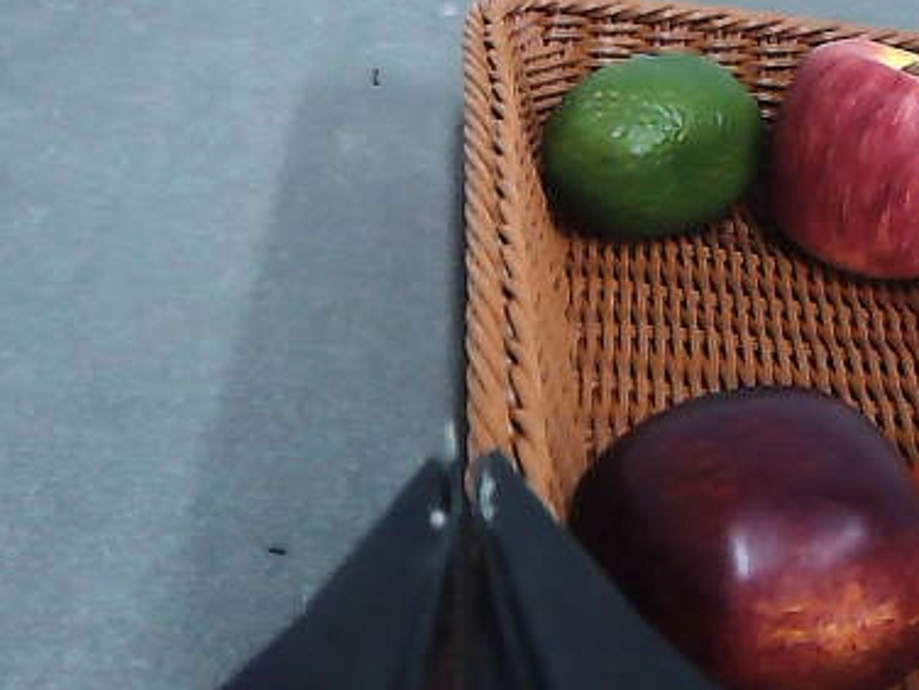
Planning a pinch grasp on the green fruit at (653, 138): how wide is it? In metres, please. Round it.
~0.07 m.
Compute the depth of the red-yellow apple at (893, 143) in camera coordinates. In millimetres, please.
~328 mm.
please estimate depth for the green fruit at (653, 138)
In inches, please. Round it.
~13 in.
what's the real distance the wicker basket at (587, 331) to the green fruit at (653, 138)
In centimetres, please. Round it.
~6 cm.
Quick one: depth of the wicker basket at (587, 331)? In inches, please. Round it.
~13 in.
